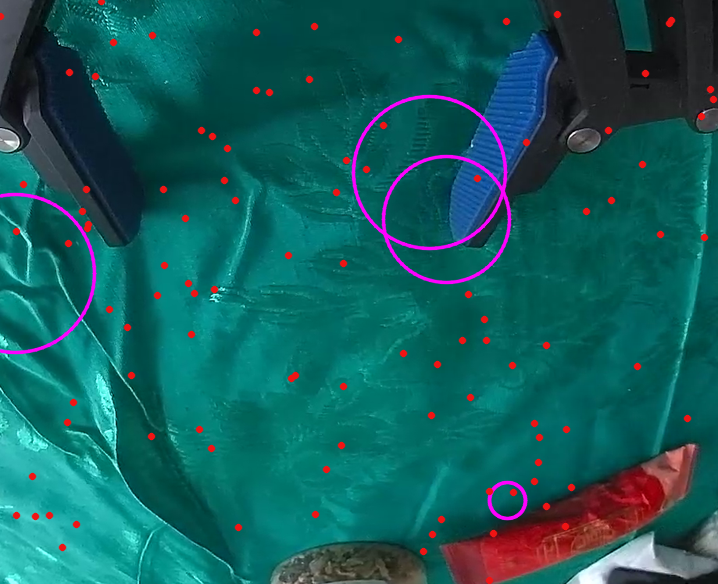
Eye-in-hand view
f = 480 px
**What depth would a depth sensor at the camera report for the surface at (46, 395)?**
13.8 cm.

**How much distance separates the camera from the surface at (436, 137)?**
11.6 cm.

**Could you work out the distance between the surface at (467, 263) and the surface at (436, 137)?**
3.8 cm.

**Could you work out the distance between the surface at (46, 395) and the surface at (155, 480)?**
5.3 cm.

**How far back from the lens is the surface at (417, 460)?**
17.6 cm.

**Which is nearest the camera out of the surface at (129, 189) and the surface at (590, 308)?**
The surface at (129, 189).

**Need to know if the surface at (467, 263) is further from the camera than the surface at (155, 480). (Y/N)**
N.

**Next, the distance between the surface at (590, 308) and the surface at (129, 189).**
14.1 cm.

